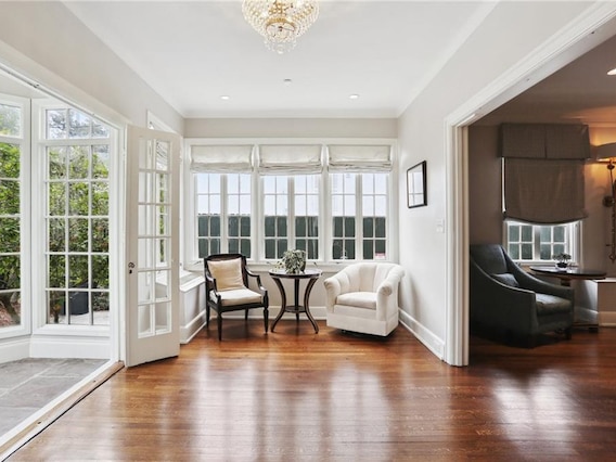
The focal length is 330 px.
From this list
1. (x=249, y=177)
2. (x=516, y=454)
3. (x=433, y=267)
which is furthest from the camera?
(x=249, y=177)

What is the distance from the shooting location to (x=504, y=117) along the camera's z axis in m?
4.33

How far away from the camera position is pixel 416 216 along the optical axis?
393cm

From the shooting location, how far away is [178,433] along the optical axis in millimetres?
2004

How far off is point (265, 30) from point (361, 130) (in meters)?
2.65

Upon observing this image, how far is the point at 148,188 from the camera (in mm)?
3151

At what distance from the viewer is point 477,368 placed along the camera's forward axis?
3025mm

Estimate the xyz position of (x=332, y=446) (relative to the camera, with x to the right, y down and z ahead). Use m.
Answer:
(0.14, 1.25, 1.92)

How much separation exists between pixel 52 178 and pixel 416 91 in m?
3.97

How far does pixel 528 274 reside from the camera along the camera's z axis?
4.26m

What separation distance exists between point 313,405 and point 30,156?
346cm

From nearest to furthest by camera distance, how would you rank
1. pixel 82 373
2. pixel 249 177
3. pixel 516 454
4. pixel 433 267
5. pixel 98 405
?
pixel 516 454 < pixel 98 405 < pixel 82 373 < pixel 433 267 < pixel 249 177

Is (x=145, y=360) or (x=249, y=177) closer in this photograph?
(x=145, y=360)

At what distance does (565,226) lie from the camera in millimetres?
4745

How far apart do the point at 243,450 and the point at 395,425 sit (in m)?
0.96

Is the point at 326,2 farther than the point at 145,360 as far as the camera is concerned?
No

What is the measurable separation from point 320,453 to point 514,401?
5.06ft

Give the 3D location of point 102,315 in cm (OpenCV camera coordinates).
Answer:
(-207, 85, 324)

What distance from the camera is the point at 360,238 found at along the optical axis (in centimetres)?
472

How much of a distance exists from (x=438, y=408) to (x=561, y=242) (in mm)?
3718

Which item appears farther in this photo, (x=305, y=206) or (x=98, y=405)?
(x=305, y=206)

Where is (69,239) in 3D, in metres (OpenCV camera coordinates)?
(-2.36, 0.08, 3.18)

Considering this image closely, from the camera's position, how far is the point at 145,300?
10.1 ft
